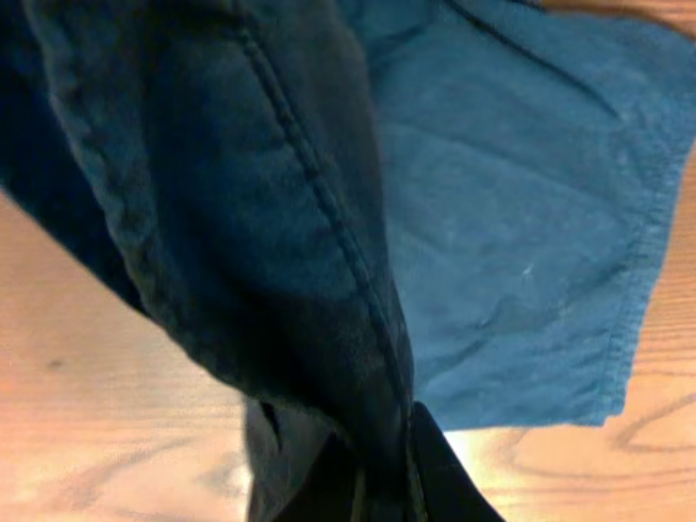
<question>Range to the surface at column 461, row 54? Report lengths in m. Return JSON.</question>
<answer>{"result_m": 0.277}</answer>
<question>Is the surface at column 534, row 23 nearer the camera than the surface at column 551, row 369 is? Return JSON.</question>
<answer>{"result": true}</answer>
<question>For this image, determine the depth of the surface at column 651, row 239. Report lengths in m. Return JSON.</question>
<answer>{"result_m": 0.315}</answer>
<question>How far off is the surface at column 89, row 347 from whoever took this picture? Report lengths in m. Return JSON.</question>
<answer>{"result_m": 0.306}</answer>
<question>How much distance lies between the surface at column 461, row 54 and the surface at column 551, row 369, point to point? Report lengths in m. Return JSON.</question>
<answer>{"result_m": 0.224}</answer>
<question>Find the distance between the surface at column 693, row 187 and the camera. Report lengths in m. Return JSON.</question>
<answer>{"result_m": 0.309}</answer>
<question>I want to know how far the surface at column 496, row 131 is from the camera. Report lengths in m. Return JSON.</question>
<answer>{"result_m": 0.292}</answer>
